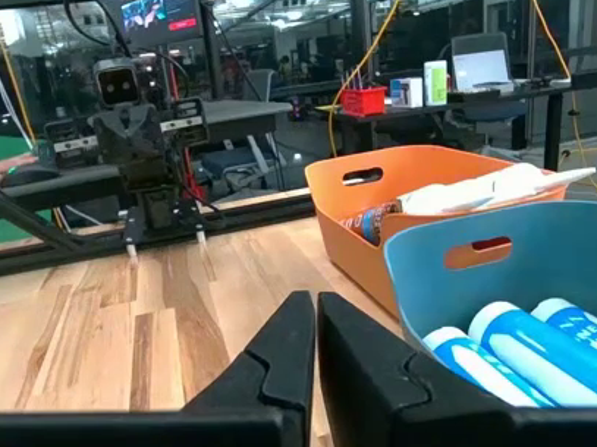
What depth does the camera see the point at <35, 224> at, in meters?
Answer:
About 0.674 meters.
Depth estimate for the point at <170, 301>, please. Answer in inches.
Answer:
Depth: 21.8 inches.
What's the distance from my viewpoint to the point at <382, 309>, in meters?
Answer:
It's 0.495 meters away.
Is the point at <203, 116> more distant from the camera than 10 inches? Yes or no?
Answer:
Yes.
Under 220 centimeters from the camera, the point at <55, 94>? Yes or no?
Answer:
No.
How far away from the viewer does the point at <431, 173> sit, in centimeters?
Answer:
The depth is 62.7 centimeters.
